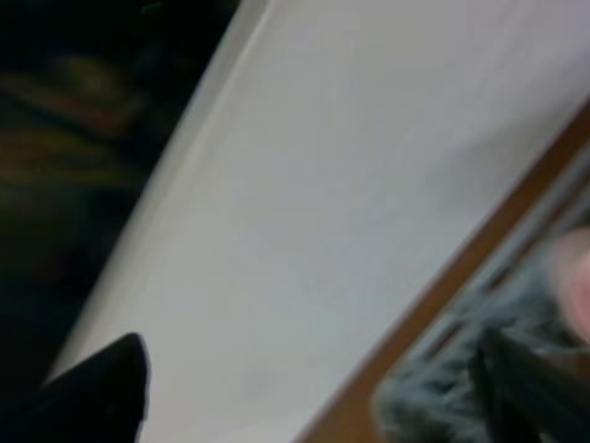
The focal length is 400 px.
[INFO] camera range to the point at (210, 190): 42.2 cm
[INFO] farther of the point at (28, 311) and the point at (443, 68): the point at (28, 311)
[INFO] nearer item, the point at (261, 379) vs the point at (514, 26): the point at (514, 26)
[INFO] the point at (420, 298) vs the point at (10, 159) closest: the point at (420, 298)
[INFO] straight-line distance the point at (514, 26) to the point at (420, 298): 34.6 cm
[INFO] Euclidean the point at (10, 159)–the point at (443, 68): 154.3 cm
